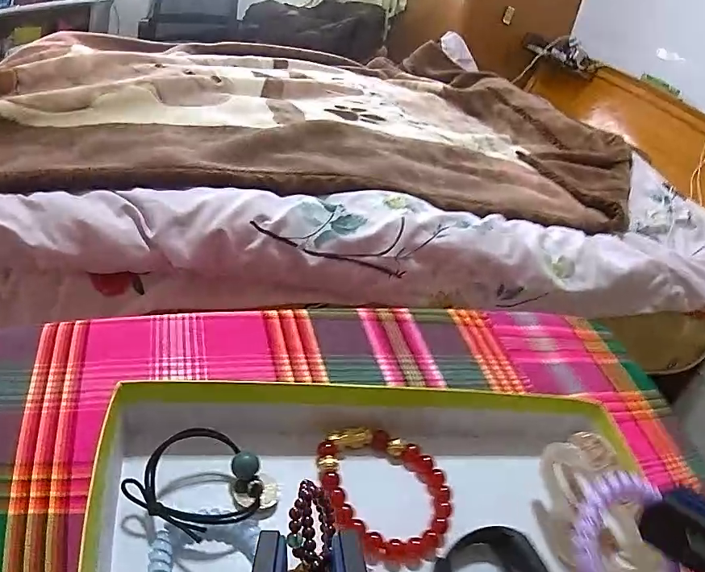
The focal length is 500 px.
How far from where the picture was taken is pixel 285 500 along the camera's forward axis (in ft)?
0.679

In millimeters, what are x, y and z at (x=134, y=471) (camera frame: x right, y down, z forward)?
(-101, 82, 200)

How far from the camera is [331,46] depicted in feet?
7.096

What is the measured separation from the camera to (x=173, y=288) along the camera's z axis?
0.544 meters

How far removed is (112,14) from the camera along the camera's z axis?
2.066 metres

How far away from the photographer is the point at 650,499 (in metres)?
0.138

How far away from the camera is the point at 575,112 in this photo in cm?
182.0

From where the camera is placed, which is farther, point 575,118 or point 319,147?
point 575,118

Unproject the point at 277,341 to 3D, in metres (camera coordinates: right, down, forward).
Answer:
(-0.046, 0.034, 0.302)

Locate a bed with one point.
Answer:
[238,175]

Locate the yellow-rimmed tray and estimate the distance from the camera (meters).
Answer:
(359, 394), 0.238 meters

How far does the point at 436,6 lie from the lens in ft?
6.796

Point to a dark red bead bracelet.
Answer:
(310, 529)

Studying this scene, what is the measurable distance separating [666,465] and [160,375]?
1.160 ft

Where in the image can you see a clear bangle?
(569, 465)

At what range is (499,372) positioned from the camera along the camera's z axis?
13.05 inches

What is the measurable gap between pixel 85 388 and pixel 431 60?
1.977 metres

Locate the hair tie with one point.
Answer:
(613, 553)

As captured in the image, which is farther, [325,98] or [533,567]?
[325,98]

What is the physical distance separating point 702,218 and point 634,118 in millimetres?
682

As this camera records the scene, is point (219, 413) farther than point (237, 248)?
No

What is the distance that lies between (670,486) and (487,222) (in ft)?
1.528
